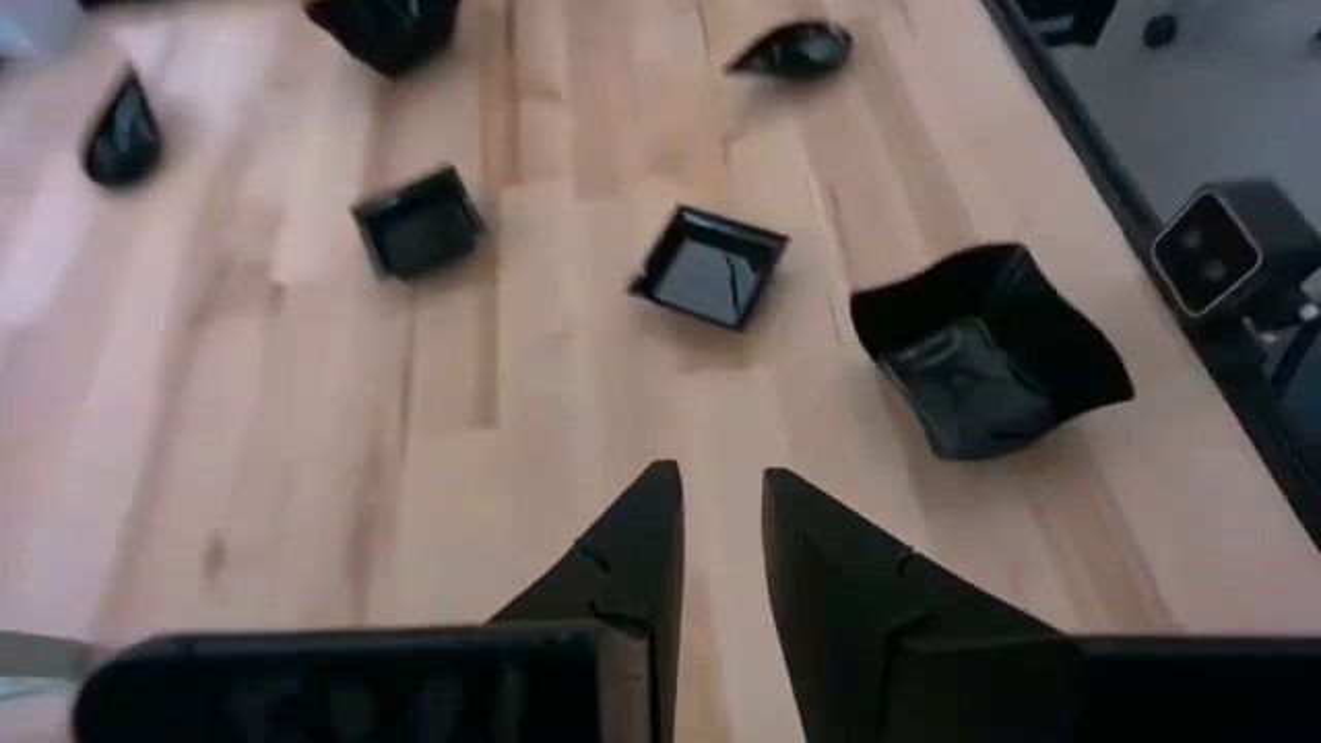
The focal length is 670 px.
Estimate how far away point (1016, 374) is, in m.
0.277
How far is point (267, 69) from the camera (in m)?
0.473
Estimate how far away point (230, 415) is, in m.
0.329
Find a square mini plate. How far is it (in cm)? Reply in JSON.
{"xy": [713, 259], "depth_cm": 33.5}
